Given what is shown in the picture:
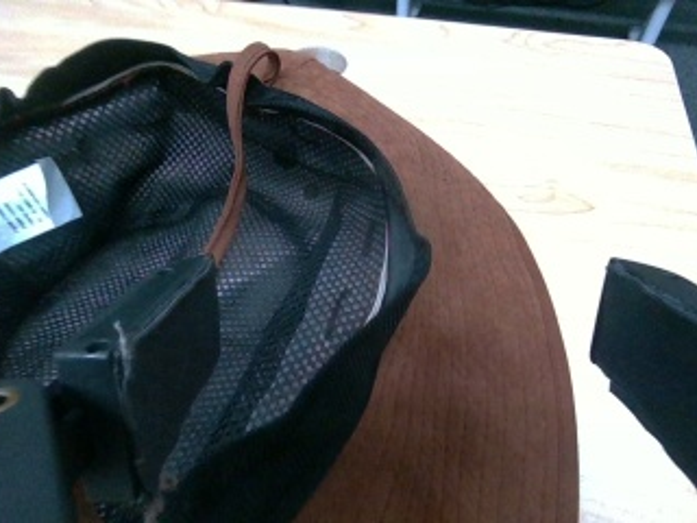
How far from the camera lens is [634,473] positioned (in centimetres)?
16.8

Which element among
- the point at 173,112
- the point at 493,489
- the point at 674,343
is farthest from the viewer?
the point at 173,112

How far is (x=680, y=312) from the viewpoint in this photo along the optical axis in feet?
0.238

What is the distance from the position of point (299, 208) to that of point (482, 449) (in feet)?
0.400

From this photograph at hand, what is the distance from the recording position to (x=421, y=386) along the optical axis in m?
0.177

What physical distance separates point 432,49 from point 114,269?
0.267 metres

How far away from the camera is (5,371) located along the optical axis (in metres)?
0.197

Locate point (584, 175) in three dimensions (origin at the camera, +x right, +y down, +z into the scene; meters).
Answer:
(0.133, -0.048, 0.262)

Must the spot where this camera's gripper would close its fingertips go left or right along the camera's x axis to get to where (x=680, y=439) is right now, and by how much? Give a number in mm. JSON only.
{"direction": "right", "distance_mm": 41}

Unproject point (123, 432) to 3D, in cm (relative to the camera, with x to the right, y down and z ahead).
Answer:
(-3.1, 2.4, 6.6)

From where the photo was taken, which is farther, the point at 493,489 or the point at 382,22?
the point at 382,22

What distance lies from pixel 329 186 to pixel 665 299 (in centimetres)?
15.0

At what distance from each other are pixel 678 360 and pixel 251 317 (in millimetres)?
147

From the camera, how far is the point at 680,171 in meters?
0.262

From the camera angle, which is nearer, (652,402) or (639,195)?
(652,402)

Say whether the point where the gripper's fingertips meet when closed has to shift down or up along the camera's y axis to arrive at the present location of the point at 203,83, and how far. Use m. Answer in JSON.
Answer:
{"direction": "up", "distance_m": 0.084}

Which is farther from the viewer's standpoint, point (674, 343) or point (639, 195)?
point (639, 195)

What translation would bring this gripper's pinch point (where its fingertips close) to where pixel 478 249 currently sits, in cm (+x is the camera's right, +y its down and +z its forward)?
(4.9, -1.2, 10.5)

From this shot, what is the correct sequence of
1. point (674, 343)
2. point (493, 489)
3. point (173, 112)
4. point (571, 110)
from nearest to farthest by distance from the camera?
point (674, 343)
point (493, 489)
point (173, 112)
point (571, 110)

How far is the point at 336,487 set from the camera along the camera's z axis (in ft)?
0.533

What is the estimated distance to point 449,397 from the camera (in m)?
0.176

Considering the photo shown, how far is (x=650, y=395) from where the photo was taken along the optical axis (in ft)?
0.260

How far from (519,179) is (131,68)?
0.202m

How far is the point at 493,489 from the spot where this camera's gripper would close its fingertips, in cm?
9.3

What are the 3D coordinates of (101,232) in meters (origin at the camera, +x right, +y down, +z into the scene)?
(-0.117, -0.014, 0.226)

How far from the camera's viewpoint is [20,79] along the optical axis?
0.345m
